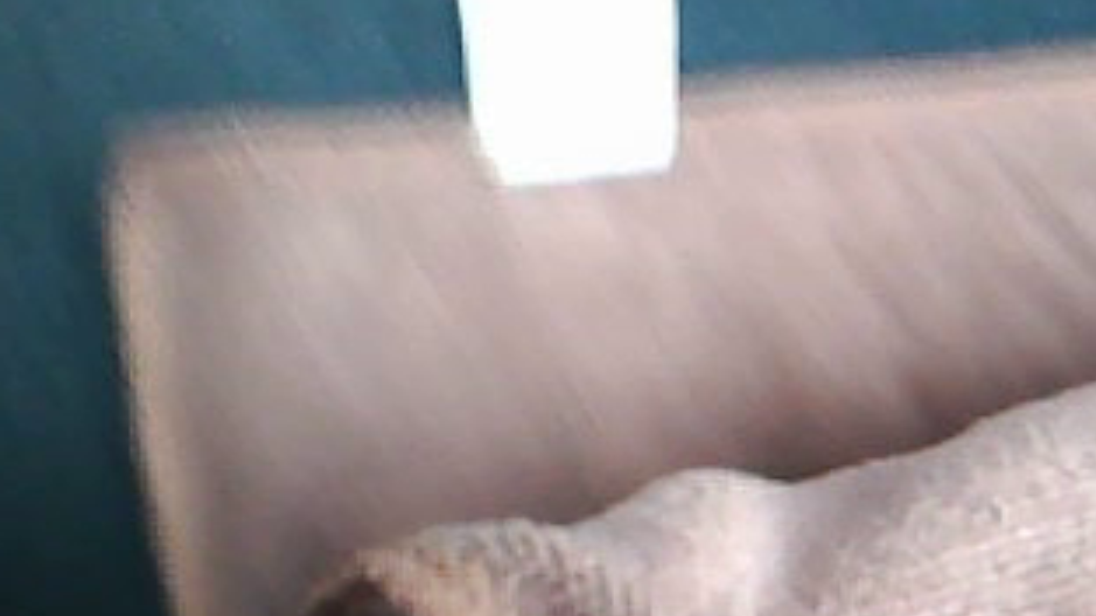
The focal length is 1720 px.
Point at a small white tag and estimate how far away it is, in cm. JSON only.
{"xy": [565, 33], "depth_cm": 25.9}
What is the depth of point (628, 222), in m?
0.253
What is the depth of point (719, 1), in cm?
27.2
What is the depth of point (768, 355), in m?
0.256
